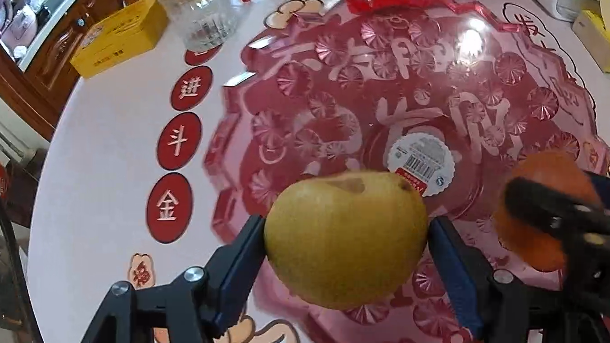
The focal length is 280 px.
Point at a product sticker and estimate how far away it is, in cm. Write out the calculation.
Location: (420, 158)
Opposite edges: (396, 141), (450, 182)
Size in the image = √((450 − 396)² + (182 − 141)²) = 68 px
True size ≈ 5.4 cm
Distance from the camera = focal length × true size ÷ size in the image = 280 × 5.4 ÷ 68 = 22.2 cm
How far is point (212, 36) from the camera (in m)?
0.290
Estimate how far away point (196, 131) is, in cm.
23.8
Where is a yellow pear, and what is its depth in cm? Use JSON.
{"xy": [345, 239], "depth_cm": 9.0}
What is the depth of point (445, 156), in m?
0.212
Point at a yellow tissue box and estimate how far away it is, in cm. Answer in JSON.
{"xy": [130, 32], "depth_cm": 27.7}
